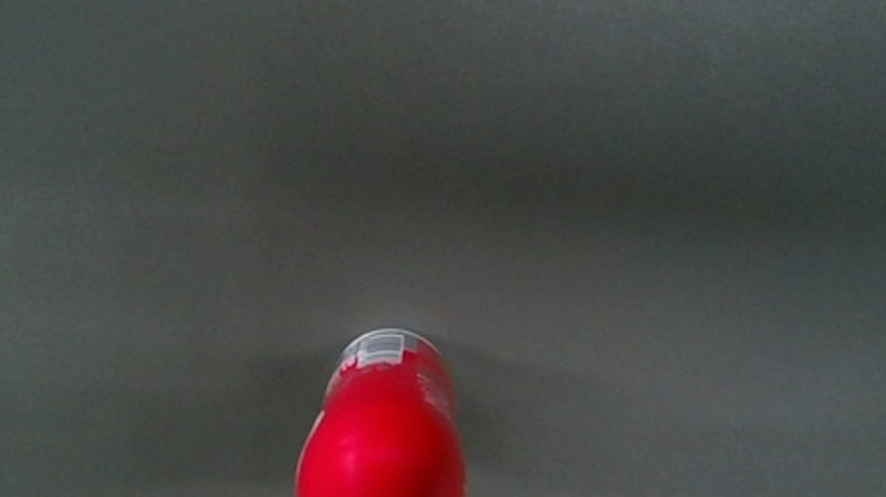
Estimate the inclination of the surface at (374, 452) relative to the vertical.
20 deg
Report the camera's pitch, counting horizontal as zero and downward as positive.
83 deg
